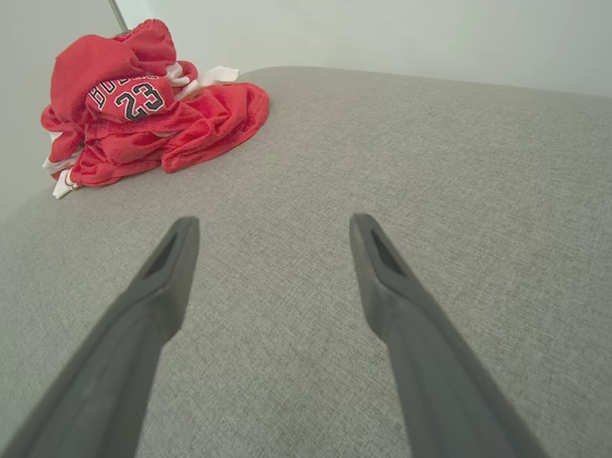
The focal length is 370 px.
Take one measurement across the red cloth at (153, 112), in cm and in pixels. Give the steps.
Physical span ≈ 14.2 cm
Edges: (133, 30), (169, 172)
Apparent span = √((169 - 133)² + (172 - 30)²) = 146 px
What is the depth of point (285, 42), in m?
0.724
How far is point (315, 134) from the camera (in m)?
0.325
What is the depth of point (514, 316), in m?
0.159
